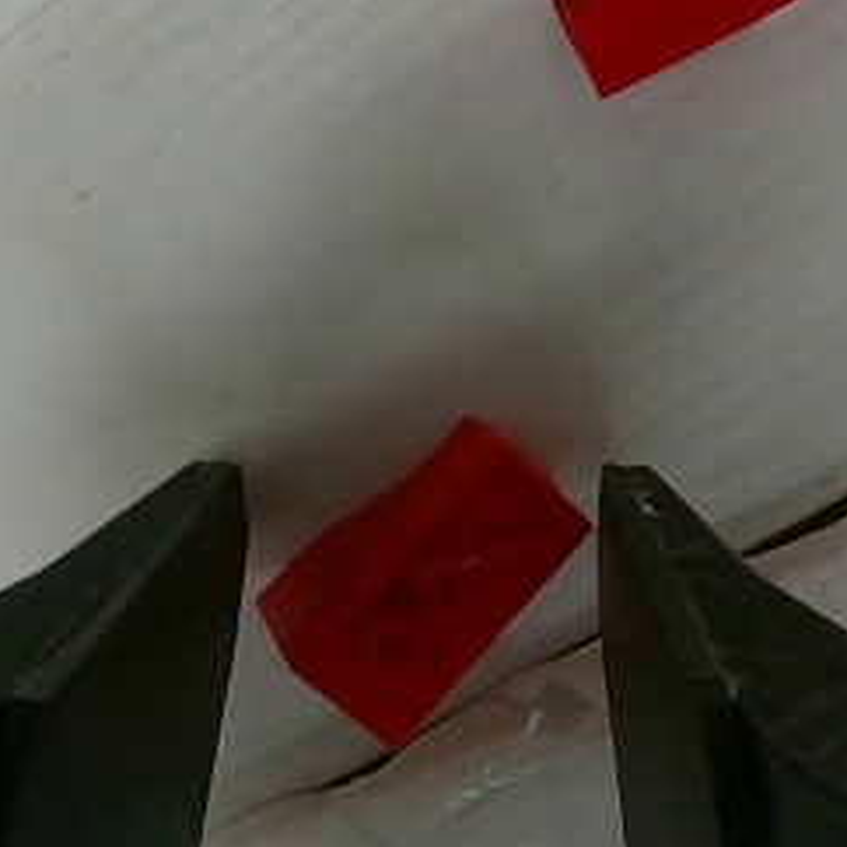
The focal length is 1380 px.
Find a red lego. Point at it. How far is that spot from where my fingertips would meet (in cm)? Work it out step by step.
Where the fingertips would meet: pixel (414, 493), depth ≈ 14.9 cm
Red lego: pixel (400, 596), depth ≈ 14.3 cm
Ahead = object depth - fingertip depth = 14.3 - 14.9 = -0.6 cm
Right of the fingertips ≈ -0.1 cm
Down from the fingertips ≈ 1.0 cm
Distance = √(ahead² + right² + down²) = √((-0.6)² + (-0.1)² + 1.0²) = 1.2 cm
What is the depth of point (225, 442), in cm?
14.8
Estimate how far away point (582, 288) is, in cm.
14.2
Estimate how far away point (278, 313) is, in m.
0.141
